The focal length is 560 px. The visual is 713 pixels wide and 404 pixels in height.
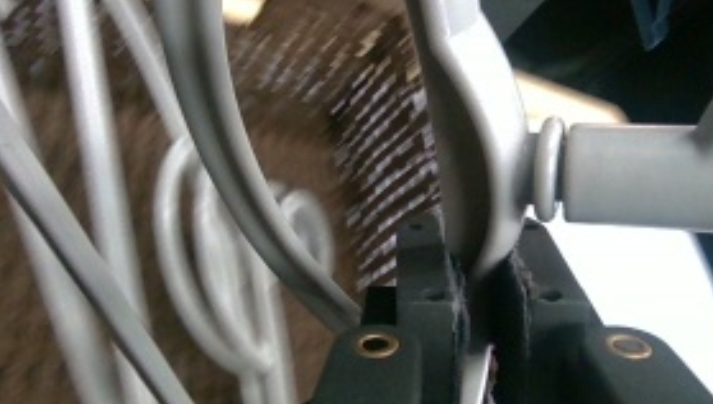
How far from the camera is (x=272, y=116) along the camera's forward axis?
0.418 metres

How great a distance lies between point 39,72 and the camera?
1.138 ft

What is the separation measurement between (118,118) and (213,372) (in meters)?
0.165

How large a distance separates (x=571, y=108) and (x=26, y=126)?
2.132 feet

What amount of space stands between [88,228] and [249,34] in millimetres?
150

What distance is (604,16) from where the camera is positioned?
62.63 inches

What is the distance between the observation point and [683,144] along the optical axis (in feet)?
0.237

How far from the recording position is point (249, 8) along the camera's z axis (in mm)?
344

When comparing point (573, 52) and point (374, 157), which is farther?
point (573, 52)

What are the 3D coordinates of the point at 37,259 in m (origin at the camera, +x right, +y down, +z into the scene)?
(-0.160, 0.029, 0.298)

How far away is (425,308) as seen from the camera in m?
0.078

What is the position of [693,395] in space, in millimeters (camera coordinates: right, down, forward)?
(39, 22, 59)

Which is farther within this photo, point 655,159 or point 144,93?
point 144,93

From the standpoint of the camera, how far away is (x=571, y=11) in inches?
64.80

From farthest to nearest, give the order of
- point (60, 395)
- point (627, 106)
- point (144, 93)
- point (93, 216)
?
point (627, 106)
point (144, 93)
point (93, 216)
point (60, 395)

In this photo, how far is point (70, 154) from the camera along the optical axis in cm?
33.4

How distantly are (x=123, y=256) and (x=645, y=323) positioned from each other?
519mm

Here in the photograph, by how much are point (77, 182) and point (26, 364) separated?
102mm

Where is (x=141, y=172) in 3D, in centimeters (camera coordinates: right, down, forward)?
(-12.6, -1.7, 34.8)

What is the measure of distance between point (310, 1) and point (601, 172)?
301 millimetres

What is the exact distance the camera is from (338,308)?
12.1 cm

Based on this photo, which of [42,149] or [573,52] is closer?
[42,149]

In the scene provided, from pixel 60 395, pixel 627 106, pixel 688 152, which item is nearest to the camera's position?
pixel 688 152
